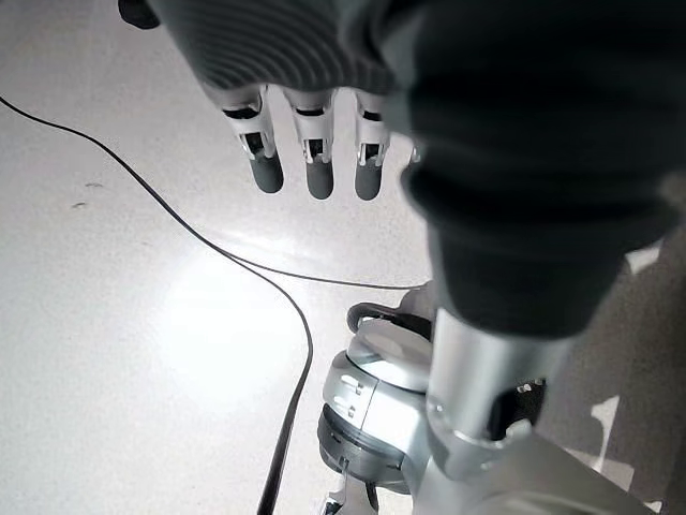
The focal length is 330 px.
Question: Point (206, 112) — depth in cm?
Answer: 64.1

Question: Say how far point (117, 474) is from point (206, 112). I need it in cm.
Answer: 75.0

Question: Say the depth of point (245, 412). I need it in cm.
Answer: 62.3

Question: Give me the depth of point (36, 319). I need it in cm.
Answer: 70.3

